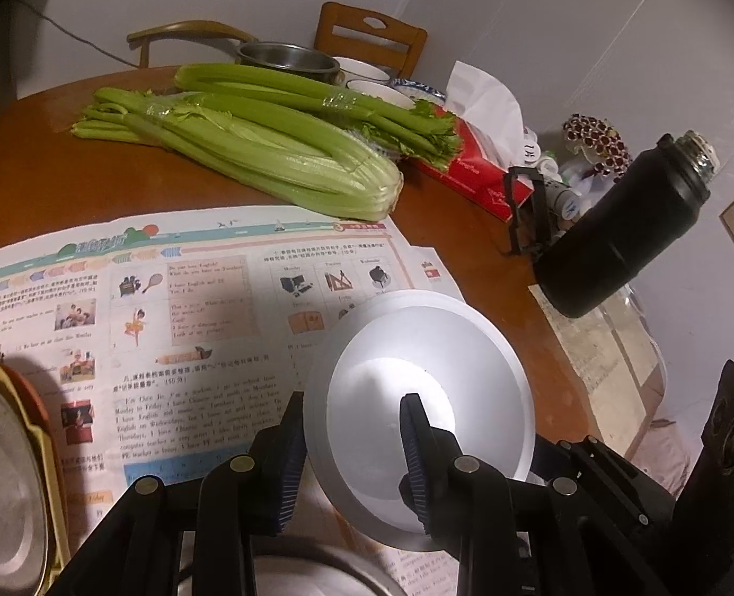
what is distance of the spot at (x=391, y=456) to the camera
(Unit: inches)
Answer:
5.6 inches
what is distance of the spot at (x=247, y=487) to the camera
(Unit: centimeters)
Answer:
6.8 centimeters
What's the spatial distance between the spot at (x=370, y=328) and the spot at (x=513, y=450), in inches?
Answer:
3.4 inches
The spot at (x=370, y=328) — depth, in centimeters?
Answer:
13.1 centimeters
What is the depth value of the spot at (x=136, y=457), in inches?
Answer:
5.2 inches
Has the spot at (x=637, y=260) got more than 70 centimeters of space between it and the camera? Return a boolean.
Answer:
false
